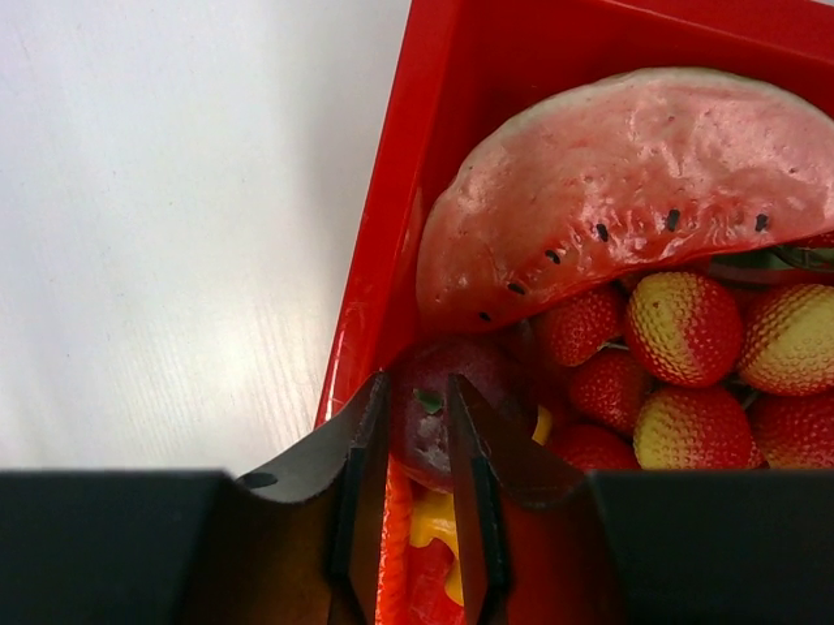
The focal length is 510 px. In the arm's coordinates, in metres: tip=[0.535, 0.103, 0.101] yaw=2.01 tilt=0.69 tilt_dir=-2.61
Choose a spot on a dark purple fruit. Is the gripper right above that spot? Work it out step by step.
Dark purple fruit: pixel (424, 429)
Spot straight below the gripper: (419, 372)
Offset right in the picture ≈ 0.001 m
Offset up in the picture ≈ -0.016 m
Picture right, in the arm's axes = (cos(yaw), sin(yaw)) = (cos(2.01), sin(2.01)) = (-0.425, 0.905)
Picture up, in the arm's axes = (-sin(yaw), cos(yaw)) = (-0.905, -0.425)
Move = offset right × picture right + offset up × picture up = 0.001 × (-0.425, 0.905) + (-0.016) × (-0.905, -0.425) = (0.014, 0.008) m
Goal = tip + move = (0.535, 0.103) + (0.014, 0.008) = (0.549, 0.111) m
Distance to move = √(0.014² + 0.008²) = 0.016 m
Lined up (within 0.02 m)? 0.016 < 0.02, so yes
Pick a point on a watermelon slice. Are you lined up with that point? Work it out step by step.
Watermelon slice: pixel (626, 197)
Spot straight below the gripper: (419, 372)
Offset right in the picture ≈ 0.065 m
Offset up in the picture ≈ 0.054 m
Picture right, in the arm's axes = (cos(yaw), sin(yaw)) = (cos(2.01), sin(2.01)) = (-0.425, 0.905)
Picture up, in the arm's axes = (-sin(yaw), cos(yaw)) = (-0.905, -0.425)
Move = offset right × picture right + offset up × picture up = 0.065 × (-0.425, 0.905) + 0.054 × (-0.905, -0.425) = (-0.076, 0.036) m
Goal = tip + move = (0.535, 0.103) + (-0.076, 0.036) = (0.459, 0.139) m
Distance to move = √((-0.076)² + 0.036²) = 0.084 m
Lined up (within 0.02 m)? 0.084 ≥ 0.02, so no
